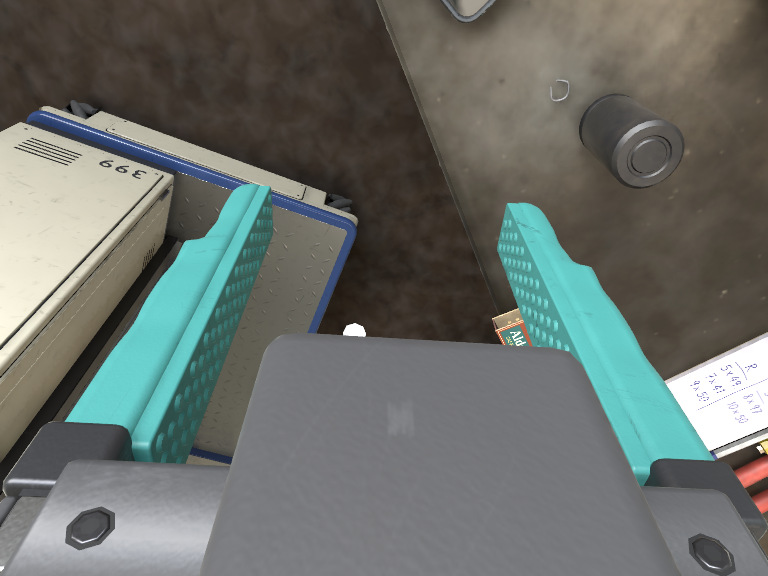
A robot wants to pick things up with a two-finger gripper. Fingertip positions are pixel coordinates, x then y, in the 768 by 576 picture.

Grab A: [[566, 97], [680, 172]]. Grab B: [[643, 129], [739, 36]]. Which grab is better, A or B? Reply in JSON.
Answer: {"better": "A", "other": "finger_hits_object"}

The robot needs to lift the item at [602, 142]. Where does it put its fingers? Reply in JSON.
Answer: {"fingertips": [[586, 178], [667, 91]]}

